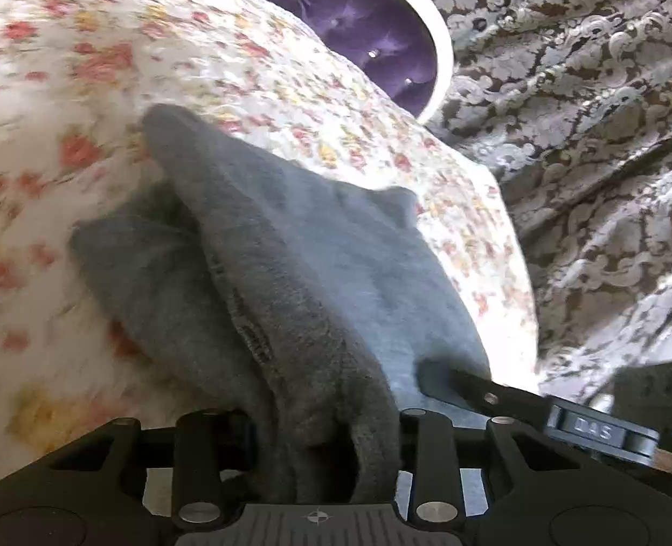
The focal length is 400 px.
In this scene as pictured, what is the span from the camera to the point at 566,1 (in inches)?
22.76

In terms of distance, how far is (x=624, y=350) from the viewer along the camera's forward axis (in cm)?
69.7

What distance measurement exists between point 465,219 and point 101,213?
55.1 centimetres

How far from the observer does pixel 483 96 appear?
2.510 feet

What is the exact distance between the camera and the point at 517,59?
0.669m

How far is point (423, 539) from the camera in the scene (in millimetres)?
52

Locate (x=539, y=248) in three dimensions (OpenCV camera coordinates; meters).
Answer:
(0.467, -0.063, 0.837)

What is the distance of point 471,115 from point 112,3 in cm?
77.2

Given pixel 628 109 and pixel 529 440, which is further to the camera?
pixel 628 109

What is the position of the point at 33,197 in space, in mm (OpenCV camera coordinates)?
(-132, -36, 138)

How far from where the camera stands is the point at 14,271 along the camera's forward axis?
0.387 feet

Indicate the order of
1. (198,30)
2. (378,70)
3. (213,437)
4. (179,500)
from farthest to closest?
1. (378,70)
2. (198,30)
3. (213,437)
4. (179,500)

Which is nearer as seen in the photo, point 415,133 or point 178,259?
point 178,259

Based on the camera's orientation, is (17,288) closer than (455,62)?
Yes

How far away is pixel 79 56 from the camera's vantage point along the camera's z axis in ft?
0.607

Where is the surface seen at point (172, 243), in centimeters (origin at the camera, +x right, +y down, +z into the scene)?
(-6.4, -1.2, 14.9)

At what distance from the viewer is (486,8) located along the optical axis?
601 mm

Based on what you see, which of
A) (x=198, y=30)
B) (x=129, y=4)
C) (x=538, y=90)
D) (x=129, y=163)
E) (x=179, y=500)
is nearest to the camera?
(x=179, y=500)

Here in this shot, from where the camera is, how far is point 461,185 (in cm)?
71.4

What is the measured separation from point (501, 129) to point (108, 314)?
0.899 m

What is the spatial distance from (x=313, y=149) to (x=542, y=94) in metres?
0.710

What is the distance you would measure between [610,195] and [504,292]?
422 mm

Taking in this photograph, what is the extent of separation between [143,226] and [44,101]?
106 millimetres
